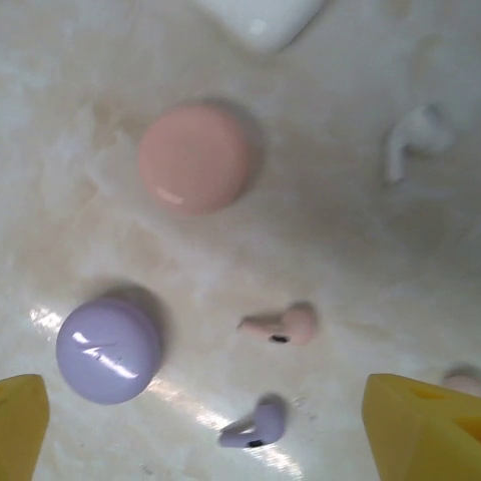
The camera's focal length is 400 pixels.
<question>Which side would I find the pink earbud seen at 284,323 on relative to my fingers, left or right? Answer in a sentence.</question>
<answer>To line up with the pink earbud seen at 284,323, the gripper must shift right.</answer>
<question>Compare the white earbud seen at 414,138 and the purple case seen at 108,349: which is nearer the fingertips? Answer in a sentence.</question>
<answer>The jaws are nearer to one of the white earbud seen at 414,138 and the purple case seen at 108,349, namely the purple case.</answer>
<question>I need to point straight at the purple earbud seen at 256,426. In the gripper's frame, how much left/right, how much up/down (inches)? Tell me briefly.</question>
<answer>Move the gripper 1 inch right and 3 inches down.</answer>
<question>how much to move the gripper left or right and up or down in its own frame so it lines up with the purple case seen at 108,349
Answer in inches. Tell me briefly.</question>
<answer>It's 2 inches left and 2 inches down.</answer>
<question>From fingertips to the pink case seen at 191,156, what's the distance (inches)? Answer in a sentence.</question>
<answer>Measured at the fingertips, my distance to the pink case seen at 191,156 is 4 inches.</answer>
